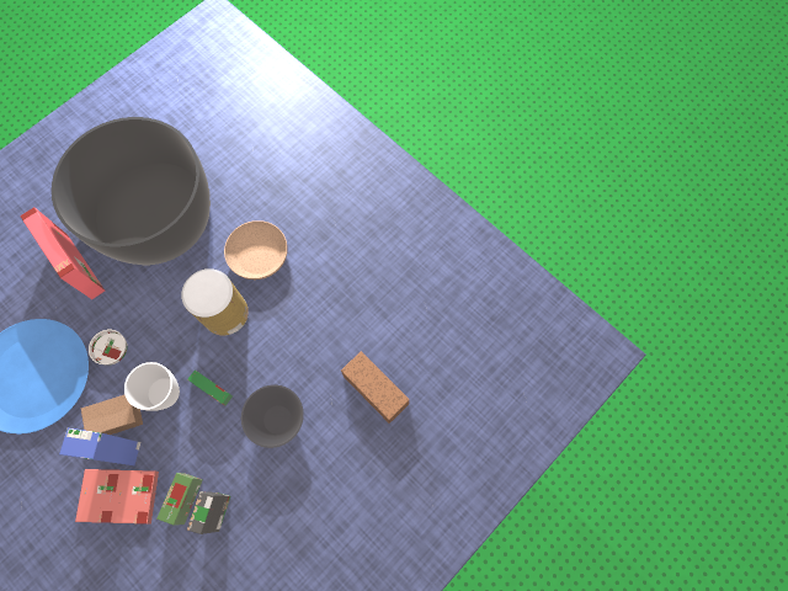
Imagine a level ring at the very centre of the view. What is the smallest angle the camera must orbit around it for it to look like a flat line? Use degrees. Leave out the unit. 71
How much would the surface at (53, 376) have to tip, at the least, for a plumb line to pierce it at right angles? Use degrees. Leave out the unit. 0
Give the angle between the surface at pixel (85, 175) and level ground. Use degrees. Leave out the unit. 83
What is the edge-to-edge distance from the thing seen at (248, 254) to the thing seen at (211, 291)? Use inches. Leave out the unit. 0.9
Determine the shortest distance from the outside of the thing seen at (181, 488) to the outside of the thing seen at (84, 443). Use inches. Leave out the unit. 3.1
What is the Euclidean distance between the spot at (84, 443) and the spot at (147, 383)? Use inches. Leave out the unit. 6.3
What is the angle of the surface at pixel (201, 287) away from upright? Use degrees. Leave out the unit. 90
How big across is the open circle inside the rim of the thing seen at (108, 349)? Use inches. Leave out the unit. 2.1
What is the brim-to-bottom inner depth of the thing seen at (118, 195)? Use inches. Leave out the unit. 4.2
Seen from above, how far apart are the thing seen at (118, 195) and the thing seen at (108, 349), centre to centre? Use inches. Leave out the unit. 9.5
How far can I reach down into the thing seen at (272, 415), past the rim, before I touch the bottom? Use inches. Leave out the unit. 1.7
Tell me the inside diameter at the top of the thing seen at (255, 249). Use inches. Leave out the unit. 3.9
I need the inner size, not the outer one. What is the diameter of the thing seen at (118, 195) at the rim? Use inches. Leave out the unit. 8.5
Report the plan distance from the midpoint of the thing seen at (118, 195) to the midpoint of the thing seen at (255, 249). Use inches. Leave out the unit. 8.0
